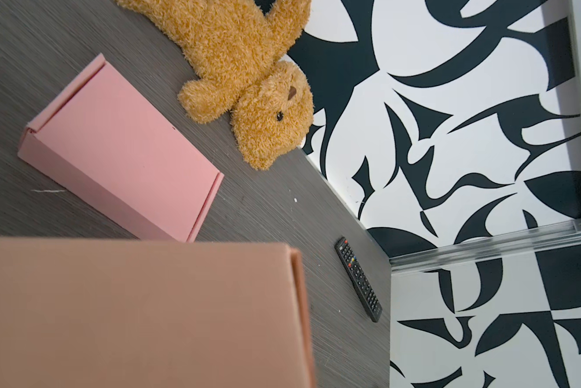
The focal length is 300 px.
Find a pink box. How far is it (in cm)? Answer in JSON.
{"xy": [102, 142], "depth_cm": 25.7}
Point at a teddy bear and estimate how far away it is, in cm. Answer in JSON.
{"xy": [234, 42], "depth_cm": 37.7}
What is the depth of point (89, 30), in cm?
31.5
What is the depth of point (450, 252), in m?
0.752
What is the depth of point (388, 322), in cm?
69.7
